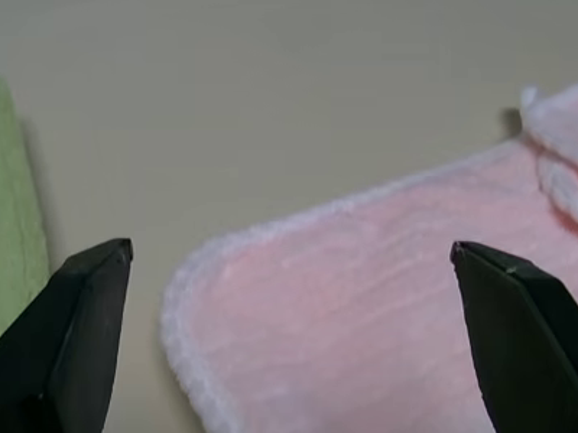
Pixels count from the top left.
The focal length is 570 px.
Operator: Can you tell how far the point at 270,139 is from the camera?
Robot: 32.4 centimetres.
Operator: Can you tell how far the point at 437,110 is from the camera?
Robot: 34.7 centimetres.
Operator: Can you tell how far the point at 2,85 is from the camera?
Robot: 28.7 centimetres.
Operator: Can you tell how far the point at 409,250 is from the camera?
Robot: 26.3 centimetres.
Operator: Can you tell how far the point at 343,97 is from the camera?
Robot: 35.5 centimetres.
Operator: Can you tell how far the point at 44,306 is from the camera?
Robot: 8.8 centimetres.
